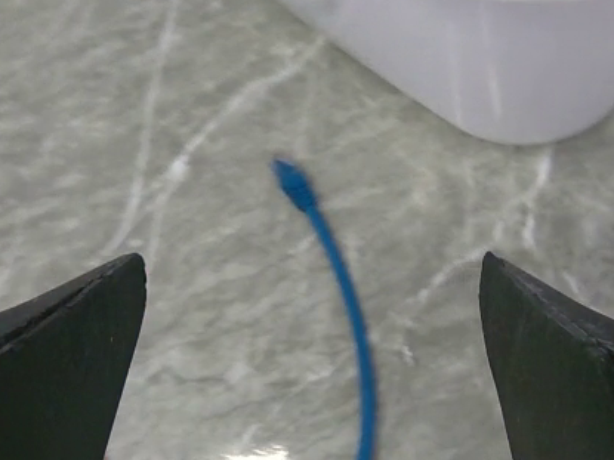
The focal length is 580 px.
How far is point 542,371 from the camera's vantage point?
0.341 feet

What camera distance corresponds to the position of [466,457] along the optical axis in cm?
26.8

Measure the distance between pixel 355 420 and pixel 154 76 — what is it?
27.5 centimetres

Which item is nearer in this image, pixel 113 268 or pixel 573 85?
pixel 113 268

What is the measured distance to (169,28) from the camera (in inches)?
17.11

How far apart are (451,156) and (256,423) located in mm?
182

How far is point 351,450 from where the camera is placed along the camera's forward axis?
28.1 centimetres

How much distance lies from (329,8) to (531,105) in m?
0.130

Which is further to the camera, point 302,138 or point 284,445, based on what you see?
point 302,138

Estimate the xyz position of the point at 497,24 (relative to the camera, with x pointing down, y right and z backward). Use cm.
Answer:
(-8.1, 7.5, -22.1)

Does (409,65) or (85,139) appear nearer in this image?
(409,65)

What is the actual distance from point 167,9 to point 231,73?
9.3 centimetres

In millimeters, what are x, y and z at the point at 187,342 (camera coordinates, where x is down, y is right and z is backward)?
(61, -65, -324)

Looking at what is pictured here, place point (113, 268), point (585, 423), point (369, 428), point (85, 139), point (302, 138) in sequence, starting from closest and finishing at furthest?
1. point (585, 423)
2. point (113, 268)
3. point (369, 428)
4. point (302, 138)
5. point (85, 139)

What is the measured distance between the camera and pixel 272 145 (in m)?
0.367

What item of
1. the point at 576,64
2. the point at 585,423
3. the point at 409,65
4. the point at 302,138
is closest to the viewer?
the point at 585,423

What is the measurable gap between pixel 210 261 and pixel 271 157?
7.5cm

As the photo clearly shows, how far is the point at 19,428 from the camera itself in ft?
0.311

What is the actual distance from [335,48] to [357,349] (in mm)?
207

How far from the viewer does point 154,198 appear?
37.0 centimetres

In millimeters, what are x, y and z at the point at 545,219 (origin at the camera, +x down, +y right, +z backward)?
(-6, 128, -308)

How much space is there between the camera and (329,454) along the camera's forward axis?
283 millimetres

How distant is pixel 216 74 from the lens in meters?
0.404
